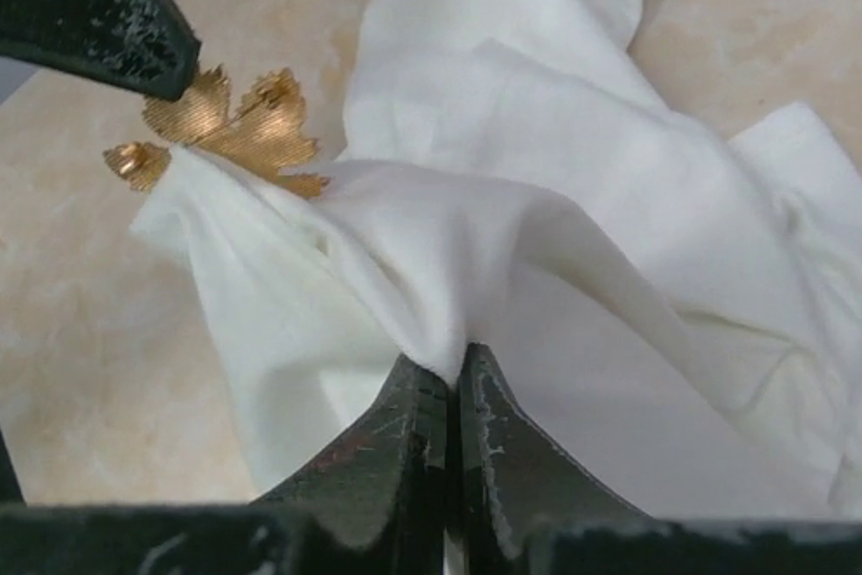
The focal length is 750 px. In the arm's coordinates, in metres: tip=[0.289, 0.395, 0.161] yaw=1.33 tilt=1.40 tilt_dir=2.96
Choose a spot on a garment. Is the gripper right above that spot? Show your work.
Garment: at (680, 273)
Going straight down, the gripper lands at: (453, 360)
Error right in the image ~ 0.042 m
Error up in the image ~ 0.065 m
Image right, in the arm's axes = (cos(yaw), sin(yaw)) = (cos(1.33), sin(1.33)) = (0.238, 0.971)
Image up, in the arm's axes = (-sin(yaw), cos(yaw)) = (-0.971, 0.238)
Move = error right * image right + error up * image up = 0.042 * (0.238, 0.971) + 0.065 * (-0.971, 0.238) = (-0.053, 0.056) m
Target = tip + move = (0.289, 0.395) + (-0.053, 0.056) = (0.236, 0.451) m
Distance to move = sqrt((-0.053)**2 + 0.056**2) = 0.077 m
Lined up (within 0.02 m)? 0.077 >= 0.02, so no
